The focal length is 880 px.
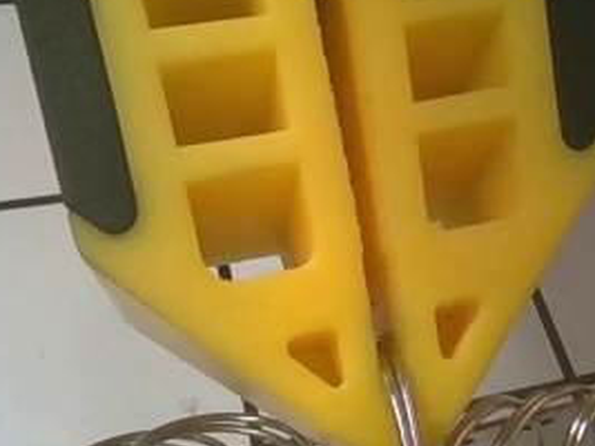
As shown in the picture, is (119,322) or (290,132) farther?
(119,322)

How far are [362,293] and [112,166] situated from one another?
0.086 feet

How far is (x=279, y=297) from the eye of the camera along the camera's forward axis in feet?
0.277

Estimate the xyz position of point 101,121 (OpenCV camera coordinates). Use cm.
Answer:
(-1.7, -0.9, 8.1)

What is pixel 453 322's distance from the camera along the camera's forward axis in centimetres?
9.0

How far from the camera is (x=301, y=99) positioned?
3.29 inches

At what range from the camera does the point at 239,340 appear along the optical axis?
3.31 inches

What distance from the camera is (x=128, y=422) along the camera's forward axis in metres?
0.262

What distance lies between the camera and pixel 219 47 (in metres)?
0.082

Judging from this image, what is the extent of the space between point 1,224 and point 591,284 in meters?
0.198

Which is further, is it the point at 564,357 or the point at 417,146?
the point at 564,357

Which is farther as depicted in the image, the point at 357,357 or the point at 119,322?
the point at 119,322

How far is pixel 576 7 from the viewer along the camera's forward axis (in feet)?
0.285

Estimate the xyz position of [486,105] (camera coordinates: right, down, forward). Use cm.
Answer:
(1.9, -1.2, 8.6)

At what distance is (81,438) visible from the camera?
0.259m

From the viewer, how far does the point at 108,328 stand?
278 millimetres

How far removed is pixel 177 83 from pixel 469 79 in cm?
3.1

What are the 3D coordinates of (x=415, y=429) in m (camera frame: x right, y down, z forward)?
(0.012, 0.020, 0.087)

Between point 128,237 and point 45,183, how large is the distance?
0.776 feet

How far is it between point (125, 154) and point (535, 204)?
4.0 cm

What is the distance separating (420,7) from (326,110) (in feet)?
0.045
